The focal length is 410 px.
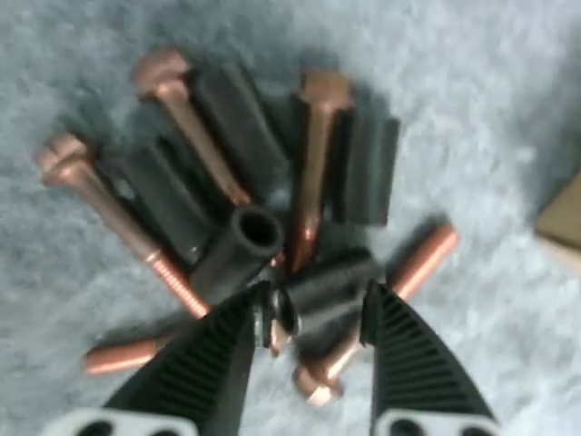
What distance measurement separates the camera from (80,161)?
12.4 cm

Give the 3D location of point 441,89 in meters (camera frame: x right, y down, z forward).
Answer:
(0.045, -0.042, 0.133)

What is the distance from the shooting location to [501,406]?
0.152 m

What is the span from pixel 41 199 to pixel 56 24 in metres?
0.055

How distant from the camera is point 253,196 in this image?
0.134m

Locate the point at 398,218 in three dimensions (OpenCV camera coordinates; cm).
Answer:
(3.3, 0.0, 13.9)

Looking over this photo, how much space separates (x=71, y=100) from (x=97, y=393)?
10.1 centimetres

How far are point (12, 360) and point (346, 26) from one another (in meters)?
0.160

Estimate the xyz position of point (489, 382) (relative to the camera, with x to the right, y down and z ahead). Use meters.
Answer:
(0.069, 0.060, 0.151)

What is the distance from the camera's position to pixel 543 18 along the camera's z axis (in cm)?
13.0

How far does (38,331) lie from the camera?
0.142 metres

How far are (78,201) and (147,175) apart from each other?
1.20 inches

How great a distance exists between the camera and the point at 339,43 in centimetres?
12.9

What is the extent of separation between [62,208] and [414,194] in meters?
0.117

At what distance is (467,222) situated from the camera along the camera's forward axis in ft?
0.461

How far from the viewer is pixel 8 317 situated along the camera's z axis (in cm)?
14.1

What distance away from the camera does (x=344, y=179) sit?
126 millimetres

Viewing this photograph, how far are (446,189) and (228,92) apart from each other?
0.077 m
